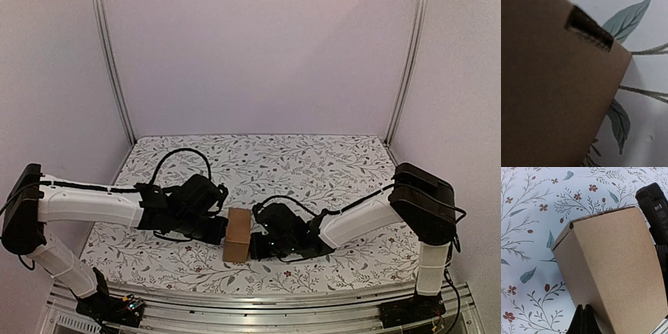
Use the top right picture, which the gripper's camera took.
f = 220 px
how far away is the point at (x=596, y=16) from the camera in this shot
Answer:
Close to 10.7 centimetres.
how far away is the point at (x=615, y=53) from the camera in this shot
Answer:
Close to 8.2 centimetres.
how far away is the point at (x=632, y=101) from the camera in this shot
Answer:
Close to 9.5 centimetres.
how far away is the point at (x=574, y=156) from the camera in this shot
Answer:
Close to 9.2 centimetres.
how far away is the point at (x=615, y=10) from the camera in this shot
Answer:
Close to 10.2 centimetres.
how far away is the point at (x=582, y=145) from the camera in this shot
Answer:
Close to 9.4 centimetres.
